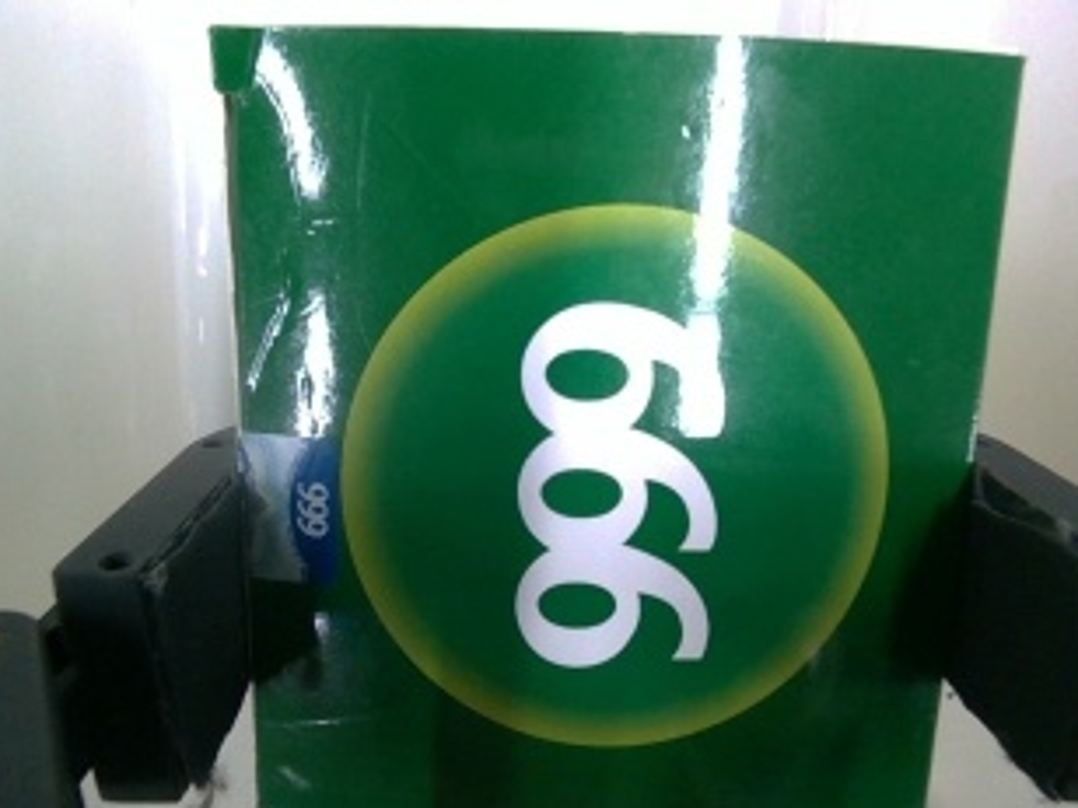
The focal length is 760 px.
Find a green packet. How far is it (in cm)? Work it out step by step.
Pixel: (614, 253)
Edge pixels: (246, 433), (971, 433)
Size in pixels = 971 - 246 = 725 px
Physical size ≈ 7.2 cm
Depth = focal length · physical size / size in pixels = 760 · 7.2 / 725 = 7.5 cm
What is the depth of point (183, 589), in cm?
6.7
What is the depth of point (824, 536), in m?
0.076
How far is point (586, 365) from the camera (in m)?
0.072
